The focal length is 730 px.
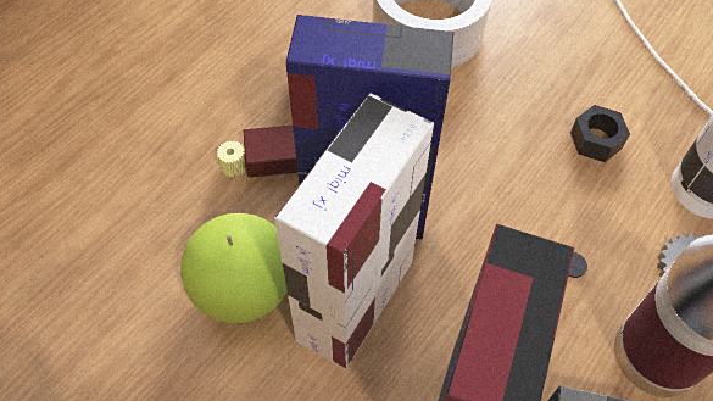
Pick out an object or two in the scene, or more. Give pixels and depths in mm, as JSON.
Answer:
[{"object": "gear", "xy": [232, 159], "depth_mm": 560}]

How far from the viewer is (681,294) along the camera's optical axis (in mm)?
399

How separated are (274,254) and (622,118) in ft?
1.002

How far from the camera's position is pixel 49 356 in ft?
1.645

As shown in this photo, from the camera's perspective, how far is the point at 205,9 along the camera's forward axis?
669 millimetres

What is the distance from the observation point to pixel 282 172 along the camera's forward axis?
57.4 cm

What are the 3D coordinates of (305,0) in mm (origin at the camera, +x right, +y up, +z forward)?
(-47, 184, 677)

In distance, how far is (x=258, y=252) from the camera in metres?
0.470

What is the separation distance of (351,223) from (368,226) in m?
0.012

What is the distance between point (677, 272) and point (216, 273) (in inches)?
10.80

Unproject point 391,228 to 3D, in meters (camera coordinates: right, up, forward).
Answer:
(0.020, -0.016, 0.420)

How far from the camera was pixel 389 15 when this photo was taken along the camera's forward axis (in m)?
0.602

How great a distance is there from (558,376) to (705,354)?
0.347ft

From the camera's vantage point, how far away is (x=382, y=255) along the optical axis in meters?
0.429

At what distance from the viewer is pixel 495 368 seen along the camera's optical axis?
310 mm
